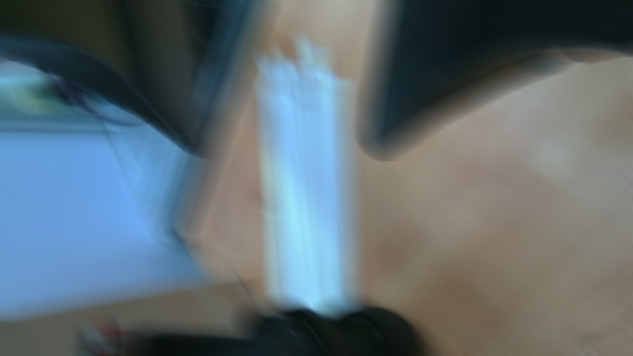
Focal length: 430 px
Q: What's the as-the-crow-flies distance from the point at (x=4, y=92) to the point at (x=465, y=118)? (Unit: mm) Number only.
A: 712
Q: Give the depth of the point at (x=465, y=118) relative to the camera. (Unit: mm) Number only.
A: 273
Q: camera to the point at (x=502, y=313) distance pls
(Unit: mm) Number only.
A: 259
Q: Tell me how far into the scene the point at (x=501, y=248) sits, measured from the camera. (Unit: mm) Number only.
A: 259
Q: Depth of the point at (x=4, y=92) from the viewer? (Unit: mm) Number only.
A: 656
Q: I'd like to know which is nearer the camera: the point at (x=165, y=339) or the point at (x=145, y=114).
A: point at (x=145, y=114)
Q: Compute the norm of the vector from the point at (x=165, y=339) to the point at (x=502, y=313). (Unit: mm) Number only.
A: 193
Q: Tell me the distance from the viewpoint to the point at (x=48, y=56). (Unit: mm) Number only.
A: 67
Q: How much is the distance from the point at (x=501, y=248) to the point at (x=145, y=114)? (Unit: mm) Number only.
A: 224
